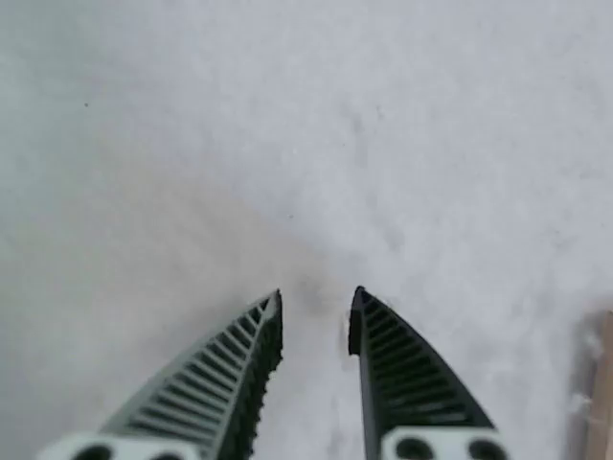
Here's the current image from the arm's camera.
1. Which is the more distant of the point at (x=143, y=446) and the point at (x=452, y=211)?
The point at (x=452, y=211).
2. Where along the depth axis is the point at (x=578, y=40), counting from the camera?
5.0 inches.
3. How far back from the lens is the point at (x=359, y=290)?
4.9 inches.
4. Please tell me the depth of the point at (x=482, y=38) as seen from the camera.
5.0 inches.
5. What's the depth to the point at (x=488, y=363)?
5.3 inches.
